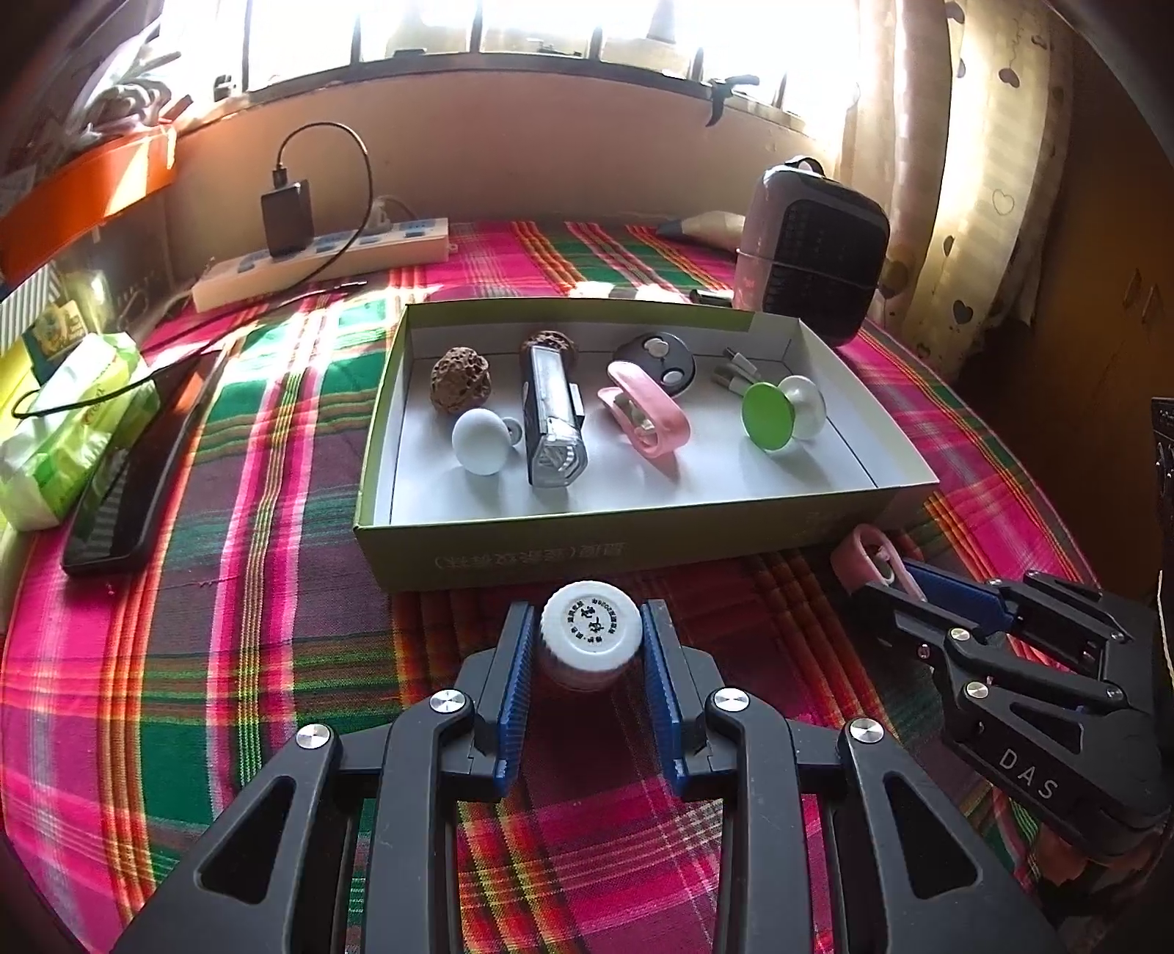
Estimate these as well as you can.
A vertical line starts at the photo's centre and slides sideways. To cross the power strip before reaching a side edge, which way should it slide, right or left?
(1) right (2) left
2
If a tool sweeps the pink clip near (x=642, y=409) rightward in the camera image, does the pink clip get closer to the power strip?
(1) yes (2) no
2
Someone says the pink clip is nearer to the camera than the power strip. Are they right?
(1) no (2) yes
2
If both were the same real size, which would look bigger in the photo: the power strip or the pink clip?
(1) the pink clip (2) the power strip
1
